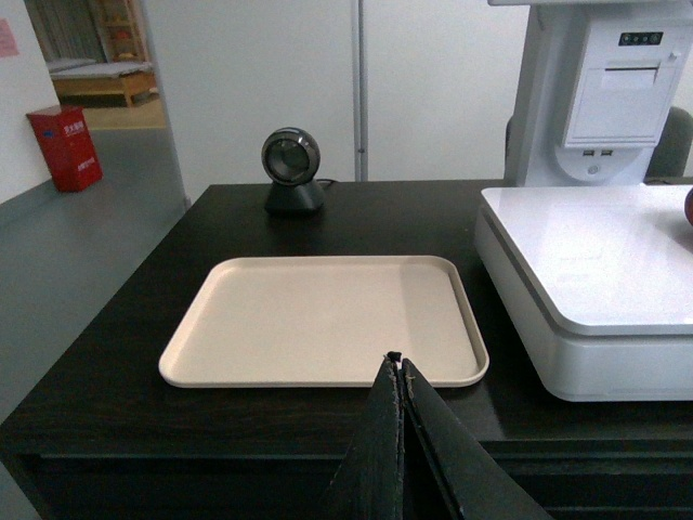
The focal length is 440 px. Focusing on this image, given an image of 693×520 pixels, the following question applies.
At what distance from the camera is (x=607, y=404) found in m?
0.364

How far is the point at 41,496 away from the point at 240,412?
0.195 metres

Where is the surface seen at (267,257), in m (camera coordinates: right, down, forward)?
(-0.124, -0.017, 0.605)

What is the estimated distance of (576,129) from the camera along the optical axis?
0.558 m

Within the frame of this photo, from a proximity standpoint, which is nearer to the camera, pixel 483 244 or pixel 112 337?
pixel 112 337

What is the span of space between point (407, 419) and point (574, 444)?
1.051ft

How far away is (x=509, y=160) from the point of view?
687mm

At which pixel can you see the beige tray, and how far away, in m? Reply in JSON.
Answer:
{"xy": [315, 314], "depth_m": 0.486}

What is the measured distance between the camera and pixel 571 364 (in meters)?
0.337

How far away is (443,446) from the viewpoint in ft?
0.233

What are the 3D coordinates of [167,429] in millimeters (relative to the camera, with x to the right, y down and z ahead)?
(-158, 134, 361)

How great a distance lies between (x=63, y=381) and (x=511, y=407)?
0.410 metres

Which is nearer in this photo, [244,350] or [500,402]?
[500,402]

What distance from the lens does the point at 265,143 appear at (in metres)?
0.692

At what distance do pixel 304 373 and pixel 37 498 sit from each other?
259 mm

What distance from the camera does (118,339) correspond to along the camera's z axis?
0.461 meters

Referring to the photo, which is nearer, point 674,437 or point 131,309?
point 674,437

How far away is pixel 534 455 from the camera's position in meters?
0.339
